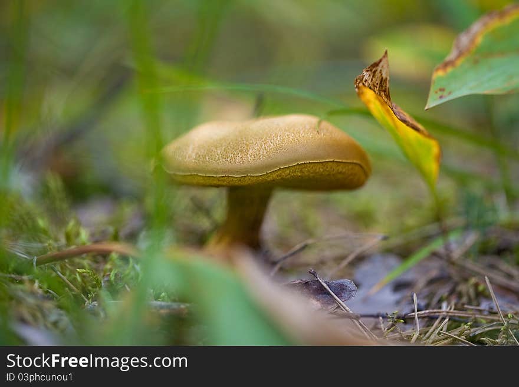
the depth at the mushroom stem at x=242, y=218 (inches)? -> 9.7 inches or so.
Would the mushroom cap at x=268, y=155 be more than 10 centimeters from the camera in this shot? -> Yes.
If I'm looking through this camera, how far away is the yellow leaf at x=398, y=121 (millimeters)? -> Roughly 193 millimeters.
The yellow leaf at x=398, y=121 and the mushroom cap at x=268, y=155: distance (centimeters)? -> Roughly 3.9 centimeters.
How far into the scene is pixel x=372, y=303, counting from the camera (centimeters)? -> Somewhere near 23.6 centimeters.
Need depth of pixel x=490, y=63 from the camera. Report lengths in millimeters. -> I'd estimate 215 millimeters.
